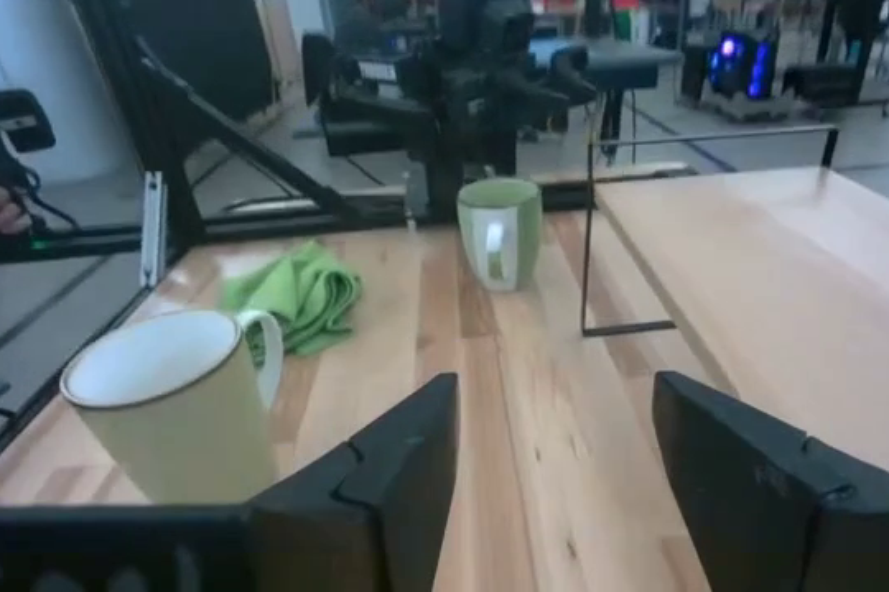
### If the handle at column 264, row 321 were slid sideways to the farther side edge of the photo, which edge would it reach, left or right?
right

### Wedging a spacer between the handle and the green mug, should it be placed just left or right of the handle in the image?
right

